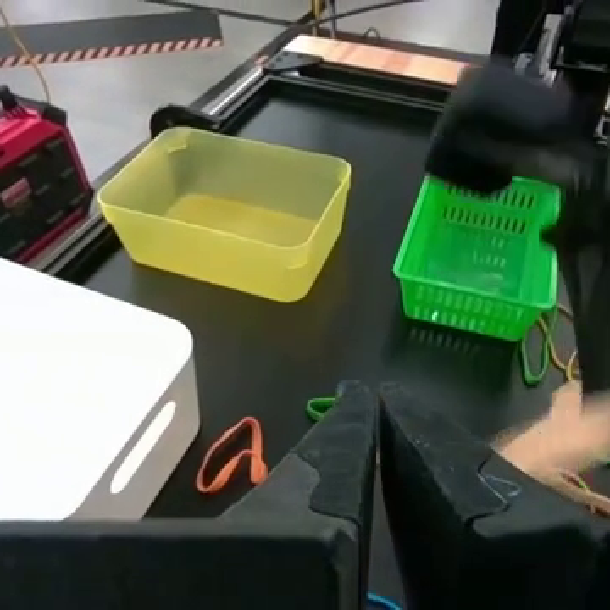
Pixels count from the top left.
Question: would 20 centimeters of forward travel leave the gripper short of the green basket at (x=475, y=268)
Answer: Yes

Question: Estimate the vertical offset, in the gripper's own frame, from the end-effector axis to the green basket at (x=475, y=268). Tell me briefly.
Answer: The gripper should go 7.2 centimeters down.

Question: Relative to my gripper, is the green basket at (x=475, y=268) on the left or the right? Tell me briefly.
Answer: right

